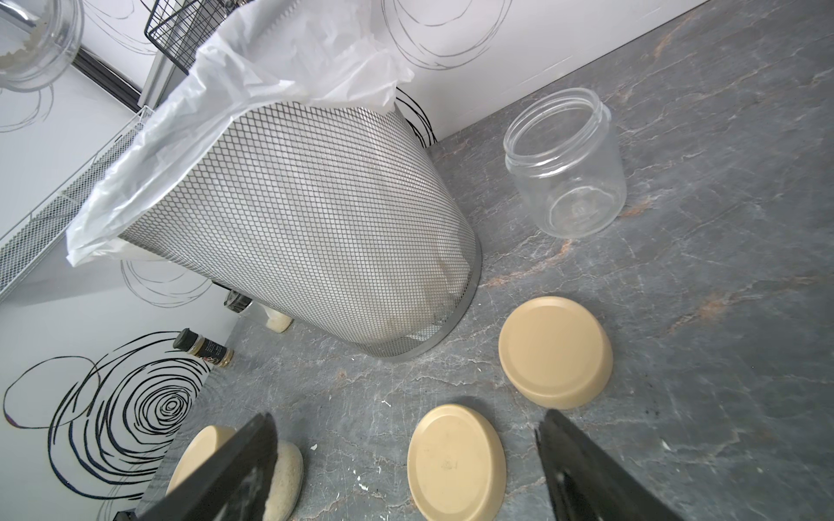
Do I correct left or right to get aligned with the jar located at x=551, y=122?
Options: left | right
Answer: right
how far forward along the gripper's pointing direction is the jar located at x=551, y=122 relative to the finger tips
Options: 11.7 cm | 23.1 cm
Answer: 23.1 cm
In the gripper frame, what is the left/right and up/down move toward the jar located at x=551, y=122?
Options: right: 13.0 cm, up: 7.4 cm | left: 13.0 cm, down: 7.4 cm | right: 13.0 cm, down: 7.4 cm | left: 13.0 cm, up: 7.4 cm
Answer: right: 13.0 cm, up: 7.4 cm
